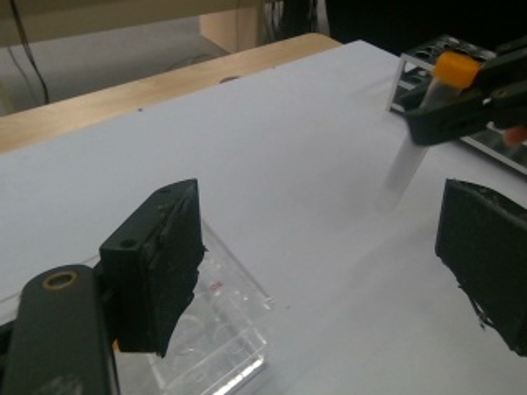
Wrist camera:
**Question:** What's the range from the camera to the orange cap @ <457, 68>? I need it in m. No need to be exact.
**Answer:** 0.19 m

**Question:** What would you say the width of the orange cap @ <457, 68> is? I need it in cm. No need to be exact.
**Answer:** 2 cm

